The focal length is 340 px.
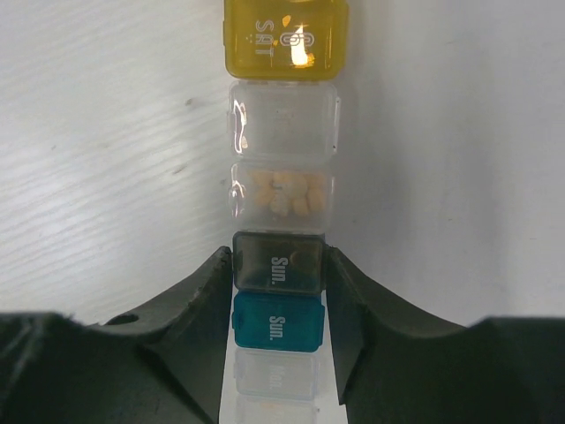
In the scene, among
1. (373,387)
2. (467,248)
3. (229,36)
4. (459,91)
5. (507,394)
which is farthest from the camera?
(467,248)

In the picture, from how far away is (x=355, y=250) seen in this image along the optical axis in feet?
0.538

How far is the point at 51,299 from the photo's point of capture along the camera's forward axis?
17.9 cm

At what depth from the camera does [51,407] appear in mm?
37

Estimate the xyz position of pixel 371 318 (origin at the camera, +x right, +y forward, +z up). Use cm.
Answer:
(1.9, 7.6, -2.3)

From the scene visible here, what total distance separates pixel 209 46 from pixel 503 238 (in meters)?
0.156

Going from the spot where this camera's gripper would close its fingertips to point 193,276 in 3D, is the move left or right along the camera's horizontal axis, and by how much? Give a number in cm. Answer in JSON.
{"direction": "left", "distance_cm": 2.7}

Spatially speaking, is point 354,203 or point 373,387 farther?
point 354,203

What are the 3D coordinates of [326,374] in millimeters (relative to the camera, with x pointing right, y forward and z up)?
(23, 187, -87)

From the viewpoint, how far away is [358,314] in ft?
0.282

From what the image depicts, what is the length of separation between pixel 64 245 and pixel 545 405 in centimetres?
19.1

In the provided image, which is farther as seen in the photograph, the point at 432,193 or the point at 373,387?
the point at 432,193

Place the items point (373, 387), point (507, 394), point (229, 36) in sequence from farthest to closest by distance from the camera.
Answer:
1. point (229, 36)
2. point (373, 387)
3. point (507, 394)

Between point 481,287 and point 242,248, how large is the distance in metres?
0.120

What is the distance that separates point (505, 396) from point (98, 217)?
0.559ft

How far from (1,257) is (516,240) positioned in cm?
25.2

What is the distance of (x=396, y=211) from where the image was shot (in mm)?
157

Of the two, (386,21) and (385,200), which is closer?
(386,21)

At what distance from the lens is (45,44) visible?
0.459ft

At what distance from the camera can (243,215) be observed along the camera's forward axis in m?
0.139

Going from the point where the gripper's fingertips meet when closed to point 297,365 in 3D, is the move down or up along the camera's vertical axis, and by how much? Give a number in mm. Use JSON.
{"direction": "down", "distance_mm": 52}

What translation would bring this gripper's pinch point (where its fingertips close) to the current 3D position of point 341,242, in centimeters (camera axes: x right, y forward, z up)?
(2.9, 1.3, 0.4)

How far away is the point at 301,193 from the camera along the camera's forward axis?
0.438 feet

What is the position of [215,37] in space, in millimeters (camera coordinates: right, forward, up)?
(-27, 137, 71)

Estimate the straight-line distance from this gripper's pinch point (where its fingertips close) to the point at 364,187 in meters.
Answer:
0.048

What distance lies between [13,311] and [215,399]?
14.4 cm

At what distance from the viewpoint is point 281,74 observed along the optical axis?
11.7 cm
